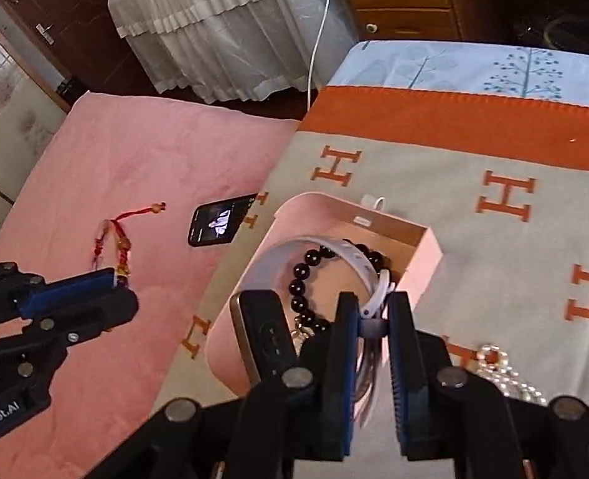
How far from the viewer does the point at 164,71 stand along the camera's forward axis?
6.694 ft

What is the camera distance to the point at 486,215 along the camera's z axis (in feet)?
0.92

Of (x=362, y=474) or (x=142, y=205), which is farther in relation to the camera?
(x=142, y=205)

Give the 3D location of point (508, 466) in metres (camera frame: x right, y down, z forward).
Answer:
(0.034, 0.040, 0.049)

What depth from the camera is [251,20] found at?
1203 mm

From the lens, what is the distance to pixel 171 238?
699mm

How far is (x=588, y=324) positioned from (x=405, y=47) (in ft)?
1.27

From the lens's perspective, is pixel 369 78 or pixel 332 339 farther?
pixel 369 78

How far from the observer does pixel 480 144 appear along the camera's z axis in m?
0.31

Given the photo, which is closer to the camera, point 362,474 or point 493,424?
point 493,424

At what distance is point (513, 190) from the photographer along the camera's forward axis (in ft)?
0.90

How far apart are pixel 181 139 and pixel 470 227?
28.76 inches

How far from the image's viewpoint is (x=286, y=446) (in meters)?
0.07

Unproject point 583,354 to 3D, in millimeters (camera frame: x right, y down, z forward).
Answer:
(191, 85, 196)

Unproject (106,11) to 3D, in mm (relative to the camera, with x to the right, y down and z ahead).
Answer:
(-1643, -1752, 2434)

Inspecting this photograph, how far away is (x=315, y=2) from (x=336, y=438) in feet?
4.05

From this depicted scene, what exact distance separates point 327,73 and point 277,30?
9.44 inches

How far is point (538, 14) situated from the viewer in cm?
85.0

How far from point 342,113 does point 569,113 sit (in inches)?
9.73

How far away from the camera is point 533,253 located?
0.25m

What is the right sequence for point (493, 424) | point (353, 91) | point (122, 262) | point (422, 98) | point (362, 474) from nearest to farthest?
point (493, 424) < point (122, 262) < point (362, 474) < point (422, 98) < point (353, 91)

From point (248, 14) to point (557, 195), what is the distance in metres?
1.25

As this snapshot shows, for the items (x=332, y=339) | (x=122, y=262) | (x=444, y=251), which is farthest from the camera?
(x=444, y=251)
